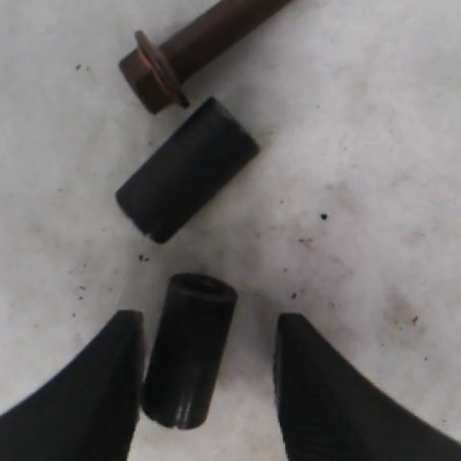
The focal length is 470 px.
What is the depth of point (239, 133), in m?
0.11
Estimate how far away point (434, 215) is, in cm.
12.0
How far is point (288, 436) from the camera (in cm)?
10.3
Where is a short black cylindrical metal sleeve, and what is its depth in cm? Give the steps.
Location: (201, 303)
Opposite edges: (169, 426), (206, 276)
Size in the image = sqrt((206 - 169)^2 + (426 - 276)^2) = 154 px
Physical size ≈ 3.8 cm
Depth = focal length * physical size / size in the image = 470 * 3.8 / 154 = 11.6 cm
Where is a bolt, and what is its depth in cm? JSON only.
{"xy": [156, 71], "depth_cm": 10.7}
